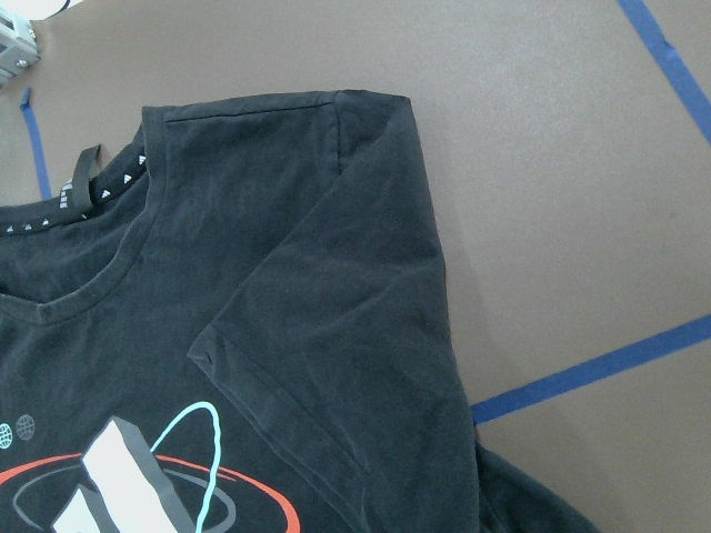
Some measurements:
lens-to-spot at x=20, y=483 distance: 0.350 meters.
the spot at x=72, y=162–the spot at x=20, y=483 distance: 0.231 meters.
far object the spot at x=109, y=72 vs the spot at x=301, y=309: The spot at x=109, y=72.
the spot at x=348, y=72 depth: 0.319 meters.
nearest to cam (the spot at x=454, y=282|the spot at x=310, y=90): The spot at x=454, y=282.
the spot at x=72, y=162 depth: 0.389 meters.
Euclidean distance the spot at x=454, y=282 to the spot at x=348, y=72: 0.148 meters.
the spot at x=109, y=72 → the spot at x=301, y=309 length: 0.257 meters.
